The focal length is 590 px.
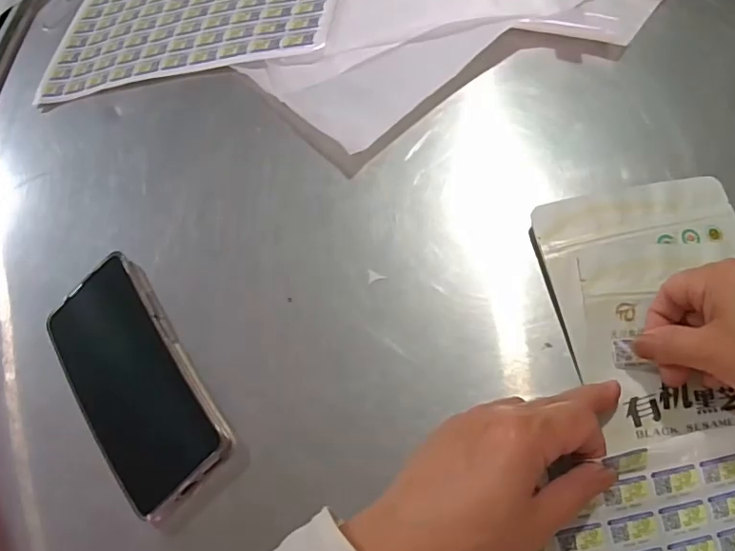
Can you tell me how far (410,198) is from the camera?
374mm

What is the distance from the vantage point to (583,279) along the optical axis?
0.319 m

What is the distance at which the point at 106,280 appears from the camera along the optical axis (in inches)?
15.02

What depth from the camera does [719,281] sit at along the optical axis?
0.250m

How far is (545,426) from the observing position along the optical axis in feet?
0.784

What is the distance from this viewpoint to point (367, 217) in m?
0.374

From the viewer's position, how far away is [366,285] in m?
0.356

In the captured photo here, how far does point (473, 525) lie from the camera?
0.217m

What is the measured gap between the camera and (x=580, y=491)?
0.791ft

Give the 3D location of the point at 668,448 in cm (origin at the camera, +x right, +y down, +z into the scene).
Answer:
(15.4, 9.0, 26.6)

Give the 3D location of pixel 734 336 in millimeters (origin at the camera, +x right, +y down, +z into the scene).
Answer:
(169, 26, 234)
